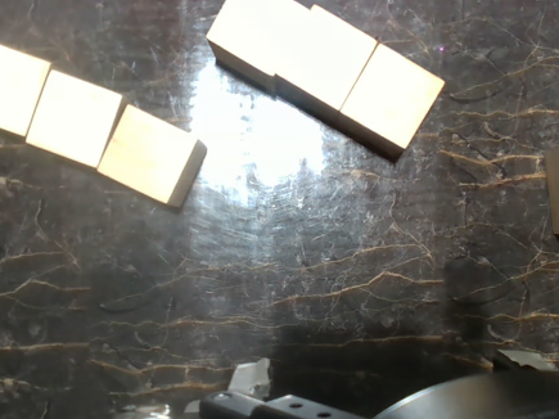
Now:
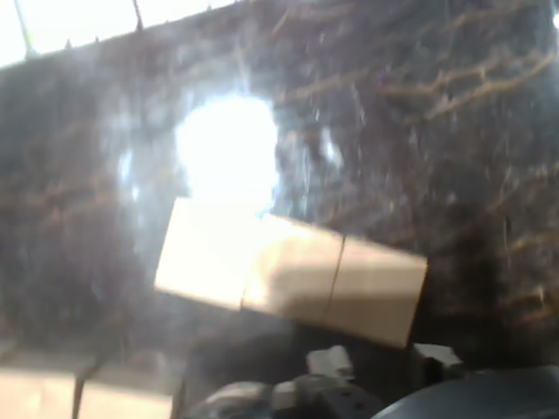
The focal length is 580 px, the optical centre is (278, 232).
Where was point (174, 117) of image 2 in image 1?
out of view
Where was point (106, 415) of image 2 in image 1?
[138, 135]
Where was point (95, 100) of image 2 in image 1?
out of view
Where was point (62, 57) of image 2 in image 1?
out of view
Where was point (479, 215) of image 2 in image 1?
[501, 76]
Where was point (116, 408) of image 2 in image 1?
[148, 131]
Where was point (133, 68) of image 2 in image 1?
out of view
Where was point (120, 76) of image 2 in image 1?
out of view
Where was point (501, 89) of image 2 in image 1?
out of view
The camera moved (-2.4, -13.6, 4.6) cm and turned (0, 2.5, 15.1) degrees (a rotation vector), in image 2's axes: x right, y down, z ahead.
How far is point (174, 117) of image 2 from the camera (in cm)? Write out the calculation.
In image 1: out of view, so can't triangulate
Depth by eye: about 37.2 cm
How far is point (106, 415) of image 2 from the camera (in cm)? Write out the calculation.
In image 1: (138, 135)
Lens distortion: small
Without the rotation = (138, 135) rotated by (0, -2.5, -15.1) degrees = (90, 177)
Disparity in y = 177 - 415 = -238 px
Pixels from centre = 177 - 232 = -55 px
Depth = (focal length * move down - pixels from centre * move ahead) / disparity = (580 * (-13.6) - (-55) * 4.6) / (-238) = (-7888 - (-253)) / (-238) = -7635 / (-238) = 32.1 cm
